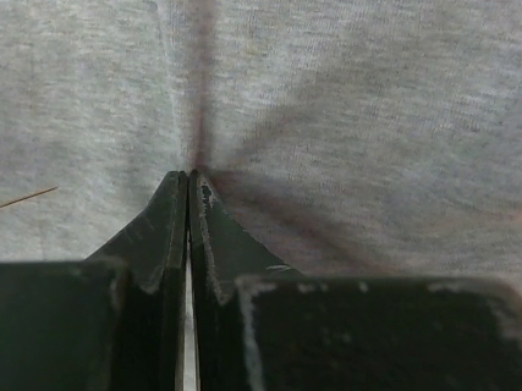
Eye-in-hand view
Seen from the camera, the grey fabric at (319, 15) lies at a depth of 12.5 cm.
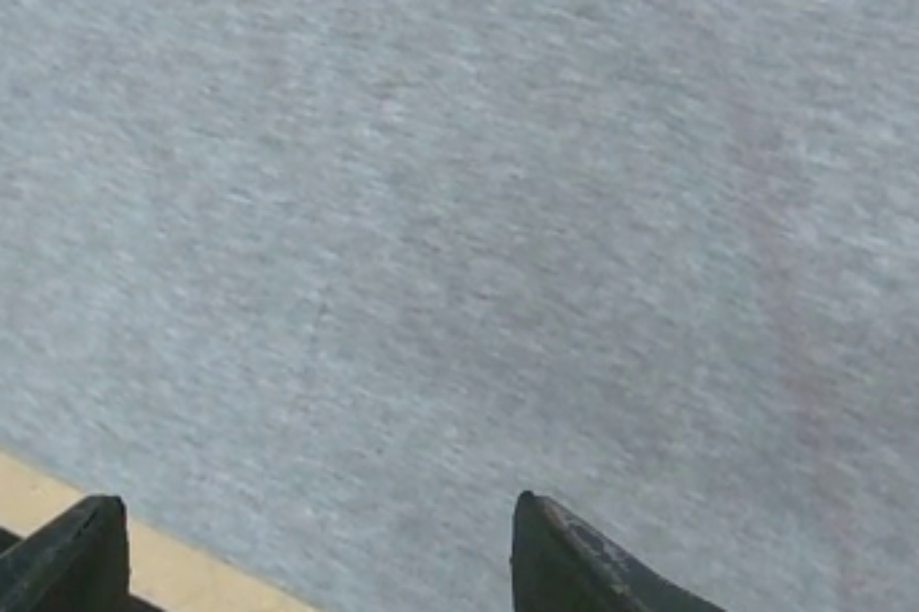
Seen from the camera, the grey fabric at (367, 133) lies at a depth of 29.4 cm.
